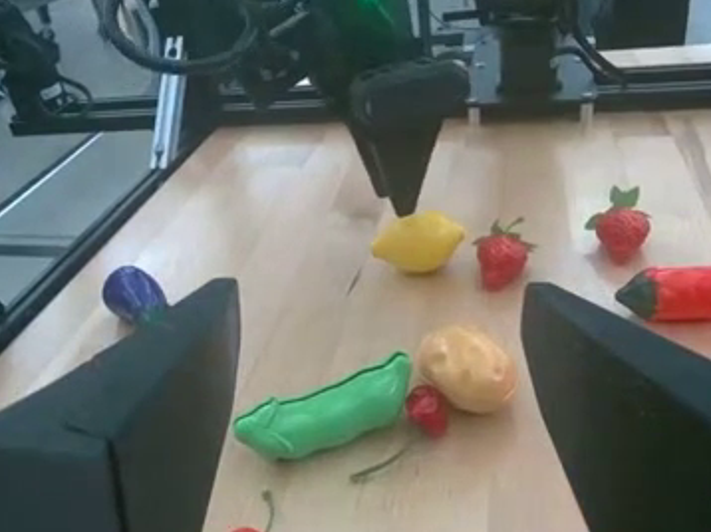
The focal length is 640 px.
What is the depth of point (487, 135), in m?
0.630
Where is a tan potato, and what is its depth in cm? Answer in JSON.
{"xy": [465, 364], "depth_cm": 32.1}
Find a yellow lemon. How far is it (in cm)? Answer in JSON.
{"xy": [416, 245], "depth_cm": 42.9}
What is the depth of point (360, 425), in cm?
31.7
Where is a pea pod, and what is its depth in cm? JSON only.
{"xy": [292, 427], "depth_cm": 31.3}
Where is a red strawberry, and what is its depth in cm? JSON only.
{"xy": [624, 225], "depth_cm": 42.0}
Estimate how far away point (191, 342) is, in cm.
8.1
